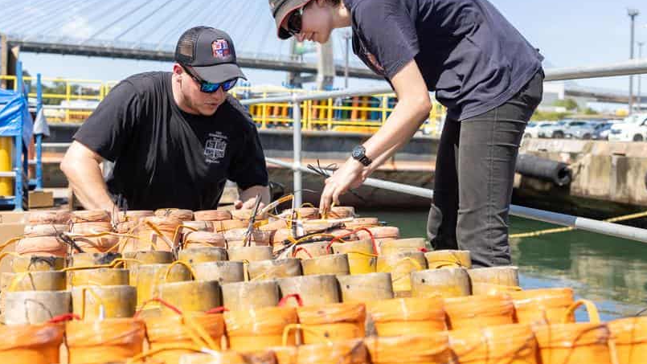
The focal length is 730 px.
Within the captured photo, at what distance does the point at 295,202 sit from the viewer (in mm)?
4712

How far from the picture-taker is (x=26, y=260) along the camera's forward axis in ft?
6.19

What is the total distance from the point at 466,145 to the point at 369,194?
13.6 m

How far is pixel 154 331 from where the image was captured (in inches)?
58.3

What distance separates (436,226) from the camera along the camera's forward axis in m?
2.91

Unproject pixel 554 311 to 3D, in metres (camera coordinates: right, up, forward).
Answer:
(0.53, -0.30, 1.72)

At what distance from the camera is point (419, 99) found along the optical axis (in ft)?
7.00

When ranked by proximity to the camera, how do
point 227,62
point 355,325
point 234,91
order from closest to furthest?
point 355,325
point 227,62
point 234,91

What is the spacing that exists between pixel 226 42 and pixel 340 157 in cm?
1178

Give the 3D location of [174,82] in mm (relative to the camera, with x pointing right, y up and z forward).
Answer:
(-726, 484, 3479)

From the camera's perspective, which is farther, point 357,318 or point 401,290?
point 401,290

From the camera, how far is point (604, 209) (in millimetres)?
15624

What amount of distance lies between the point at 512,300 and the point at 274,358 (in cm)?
64

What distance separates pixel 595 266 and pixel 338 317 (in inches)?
351

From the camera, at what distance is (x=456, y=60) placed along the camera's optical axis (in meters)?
2.41

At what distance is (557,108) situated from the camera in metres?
79.9

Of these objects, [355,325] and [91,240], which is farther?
[91,240]

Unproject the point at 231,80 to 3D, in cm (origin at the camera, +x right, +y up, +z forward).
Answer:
(-40, 44, 314)

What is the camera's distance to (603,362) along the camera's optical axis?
60.2 inches

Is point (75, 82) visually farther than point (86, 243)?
Yes

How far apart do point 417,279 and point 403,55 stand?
26.4 inches

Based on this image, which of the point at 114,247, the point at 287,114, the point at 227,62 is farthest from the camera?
the point at 287,114

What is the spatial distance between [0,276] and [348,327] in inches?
46.1
